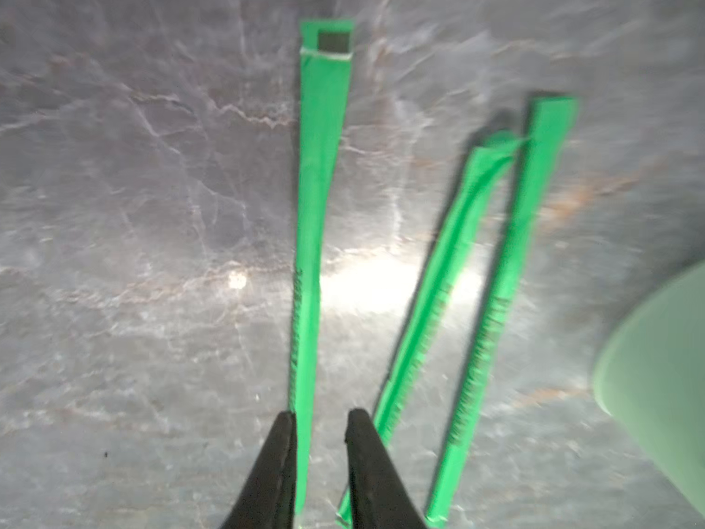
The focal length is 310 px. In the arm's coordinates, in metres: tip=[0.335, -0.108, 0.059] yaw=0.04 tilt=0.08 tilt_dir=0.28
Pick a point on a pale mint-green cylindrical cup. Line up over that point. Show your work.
Pale mint-green cylindrical cup: at (675, 374)
Going straight down, the gripper lands at: (309, 337)
Gap right in the picture ≈ 0.139 m
Gap up in the picture ≈ -0.006 m
Picture right, in the arm's axes = (cos(yaw), sin(yaw)) = (cos(0.04), sin(0.04)) = (0.999, 0.040)
Picture up, in the arm's axes = (-sin(yaw), cos(yaw)) = (-0.040, 0.999)
Move = gap right × picture right + gap up × picture up = 0.139 × (0.999, 0.040) + (-0.006) × (-0.040, 0.999) = (0.139, 0.000) m
Target = tip + move = (0.335, -0.108) + (0.139, 0.000) = (0.474, -0.108) m
Distance to move = √(0.139² + 0.000²) = 0.139 m
Lined up before the move (within 0.02 m)? 0.139 ≥ 0.02, so no
